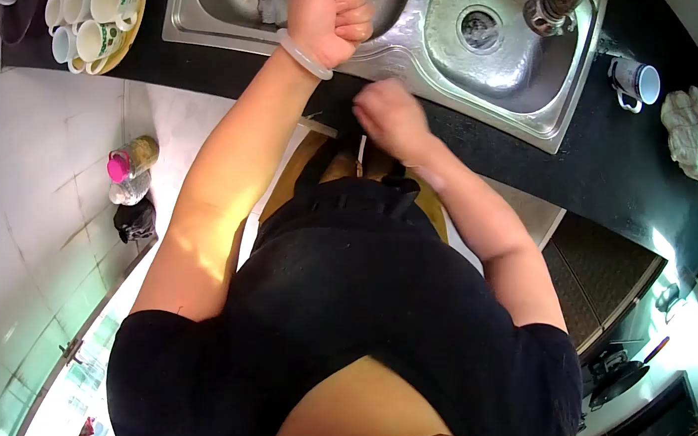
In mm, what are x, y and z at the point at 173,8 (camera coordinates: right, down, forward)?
(-310, -369, 381)

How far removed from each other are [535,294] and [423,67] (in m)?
0.360

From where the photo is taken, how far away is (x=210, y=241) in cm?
25.1

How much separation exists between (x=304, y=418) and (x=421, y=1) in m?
0.514

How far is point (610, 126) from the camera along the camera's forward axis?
408 mm

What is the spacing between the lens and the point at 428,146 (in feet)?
1.279

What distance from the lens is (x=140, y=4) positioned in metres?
0.350

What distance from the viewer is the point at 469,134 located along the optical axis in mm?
471

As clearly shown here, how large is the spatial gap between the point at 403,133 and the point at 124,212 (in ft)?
5.689

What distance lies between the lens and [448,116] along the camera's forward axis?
0.460m

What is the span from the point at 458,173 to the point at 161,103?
152.2 centimetres

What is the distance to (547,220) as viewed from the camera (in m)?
1.219

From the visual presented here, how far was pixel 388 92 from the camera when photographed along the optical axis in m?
0.377

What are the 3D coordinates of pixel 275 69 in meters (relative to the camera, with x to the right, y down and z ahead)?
(-0.067, -0.136, 0.252)

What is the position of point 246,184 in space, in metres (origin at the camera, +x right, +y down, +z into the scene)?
(-0.101, -0.033, 0.290)

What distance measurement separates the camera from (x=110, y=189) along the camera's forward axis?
132.1 cm

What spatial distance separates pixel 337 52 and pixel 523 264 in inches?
11.44
